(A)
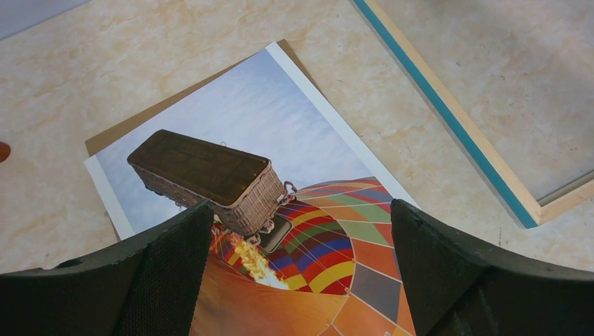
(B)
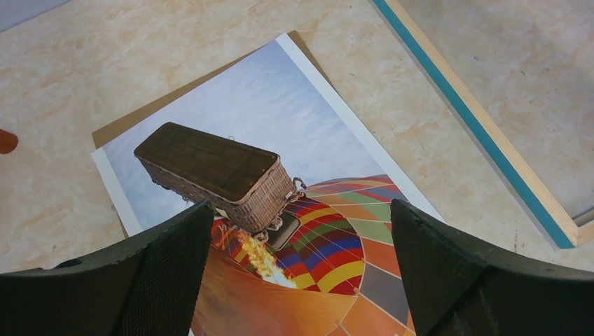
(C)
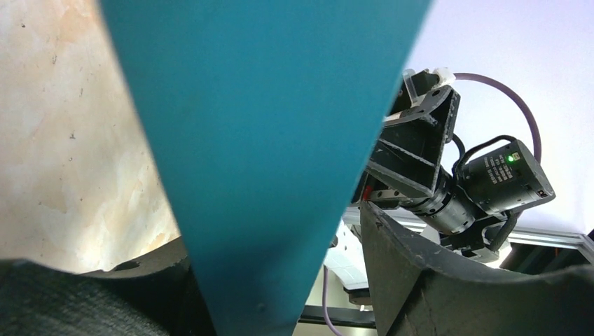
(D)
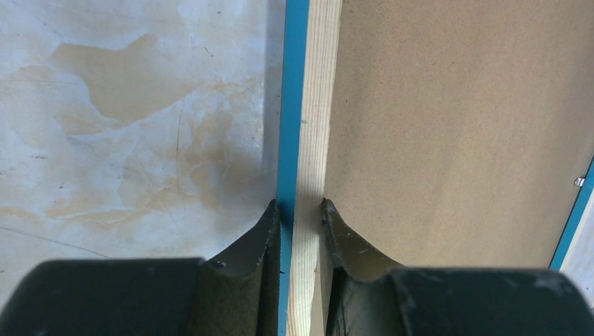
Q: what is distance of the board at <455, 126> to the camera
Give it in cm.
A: approximately 18.3 centimetres
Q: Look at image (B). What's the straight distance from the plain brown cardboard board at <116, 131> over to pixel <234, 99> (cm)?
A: approximately 16.0 centimetres
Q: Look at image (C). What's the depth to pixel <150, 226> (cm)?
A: approximately 20.5 centimetres
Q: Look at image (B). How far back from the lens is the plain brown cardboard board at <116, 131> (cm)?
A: approximately 39.2 centimetres
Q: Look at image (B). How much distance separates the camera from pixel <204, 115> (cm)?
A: approximately 38.7 centimetres
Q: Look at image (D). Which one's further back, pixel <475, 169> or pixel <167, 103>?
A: pixel <475, 169>
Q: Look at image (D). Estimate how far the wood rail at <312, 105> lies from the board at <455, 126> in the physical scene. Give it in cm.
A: approximately 10.2 centimetres
